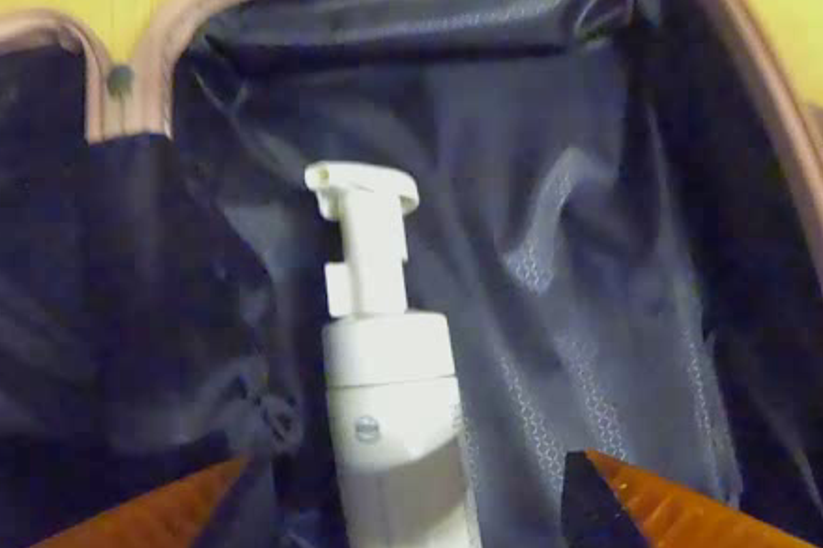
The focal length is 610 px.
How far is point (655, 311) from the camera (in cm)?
22.5
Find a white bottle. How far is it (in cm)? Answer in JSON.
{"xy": [397, 466], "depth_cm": 15.7}
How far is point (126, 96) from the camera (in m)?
0.186
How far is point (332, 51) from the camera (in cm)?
22.1
